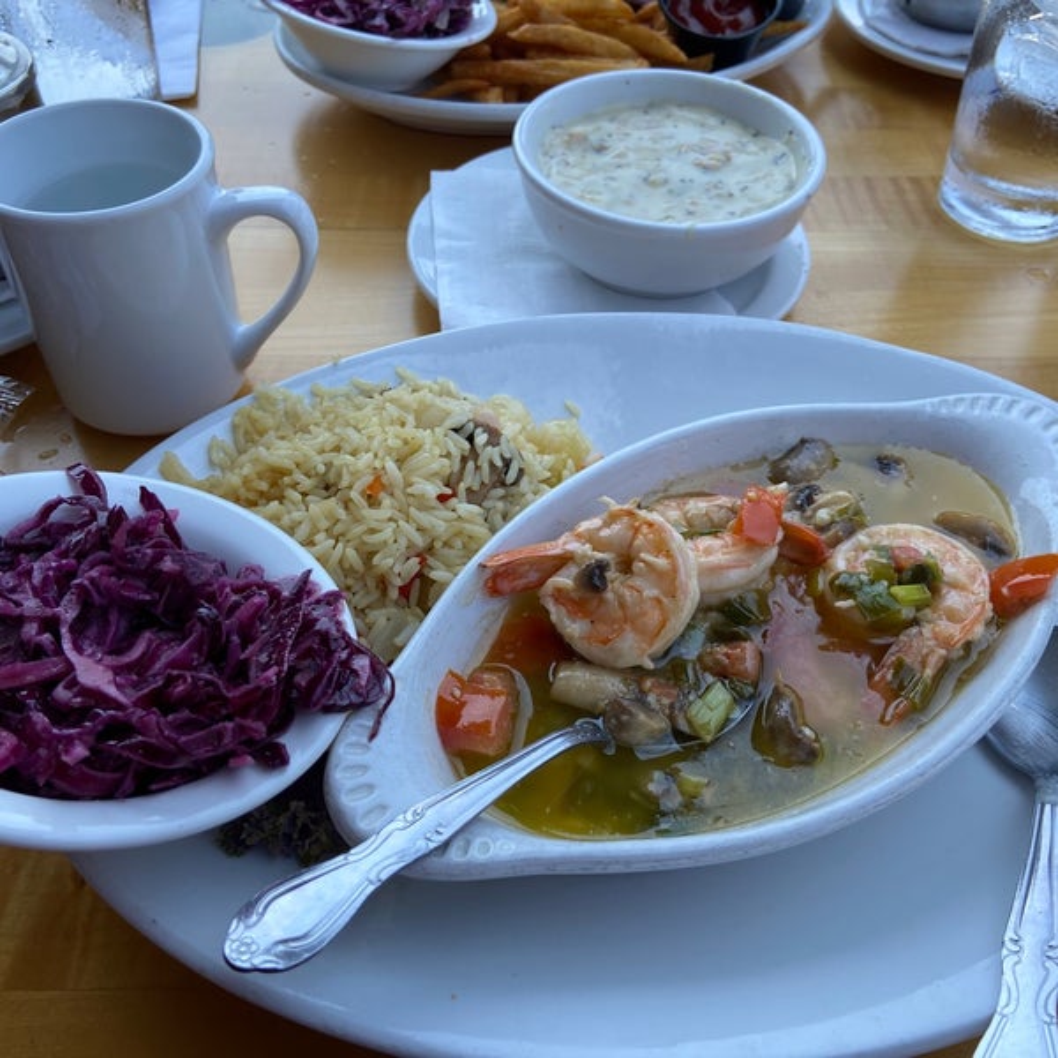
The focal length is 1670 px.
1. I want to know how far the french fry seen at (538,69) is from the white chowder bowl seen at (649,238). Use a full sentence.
The distance from the french fry seen at (538,69) to the white chowder bowl seen at (649,238) is 0.157 meters.
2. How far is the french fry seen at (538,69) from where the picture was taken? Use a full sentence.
The french fry seen at (538,69) appears at a camera distance of 0.747 meters.
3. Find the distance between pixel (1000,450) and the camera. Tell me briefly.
Measured from the camera, pixel (1000,450) is 0.552 meters away.
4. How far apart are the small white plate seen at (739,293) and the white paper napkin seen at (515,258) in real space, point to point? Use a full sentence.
The vector from the small white plate seen at (739,293) to the white paper napkin seen at (515,258) has a length of 0.092 meters.
